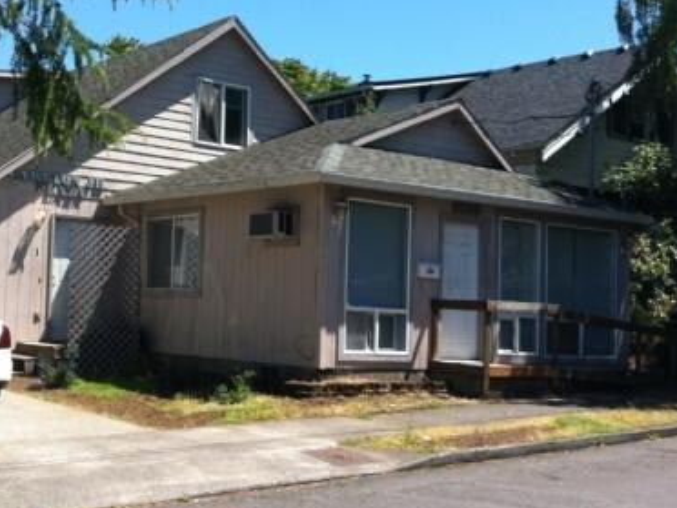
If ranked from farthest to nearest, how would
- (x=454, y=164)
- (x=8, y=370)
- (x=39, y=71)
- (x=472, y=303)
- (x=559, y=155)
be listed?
1. (x=559, y=155)
2. (x=454, y=164)
3. (x=472, y=303)
4. (x=8, y=370)
5. (x=39, y=71)

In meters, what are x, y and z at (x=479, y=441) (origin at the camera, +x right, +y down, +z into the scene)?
(1.52, 2.02, 12.40)

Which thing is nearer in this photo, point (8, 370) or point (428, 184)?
point (8, 370)

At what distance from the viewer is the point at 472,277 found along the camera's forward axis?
1755cm

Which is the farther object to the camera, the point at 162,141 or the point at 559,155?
the point at 559,155

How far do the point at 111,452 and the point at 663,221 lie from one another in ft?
54.1

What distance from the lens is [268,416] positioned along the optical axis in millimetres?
13770

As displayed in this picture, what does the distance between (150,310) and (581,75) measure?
1481cm

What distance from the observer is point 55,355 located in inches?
668

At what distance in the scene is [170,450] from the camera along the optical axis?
11.3 metres

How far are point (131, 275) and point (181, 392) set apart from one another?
3248mm

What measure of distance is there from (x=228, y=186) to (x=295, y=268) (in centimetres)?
176

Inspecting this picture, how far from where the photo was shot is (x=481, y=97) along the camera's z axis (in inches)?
1184

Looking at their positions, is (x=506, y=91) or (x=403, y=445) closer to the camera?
(x=403, y=445)

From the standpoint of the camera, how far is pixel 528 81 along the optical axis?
30005 millimetres

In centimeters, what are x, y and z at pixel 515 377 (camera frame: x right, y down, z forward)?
(262, 184, 1706)

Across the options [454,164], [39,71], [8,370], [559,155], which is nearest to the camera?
[39,71]

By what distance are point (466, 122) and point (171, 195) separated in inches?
217

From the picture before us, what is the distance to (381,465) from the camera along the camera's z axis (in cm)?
1113

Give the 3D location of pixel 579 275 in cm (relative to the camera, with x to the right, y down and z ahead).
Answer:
(402, 36, 1926)

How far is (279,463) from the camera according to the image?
1095 cm

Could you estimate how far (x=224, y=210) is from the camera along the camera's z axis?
17.1 metres

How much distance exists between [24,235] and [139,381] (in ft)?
10.4
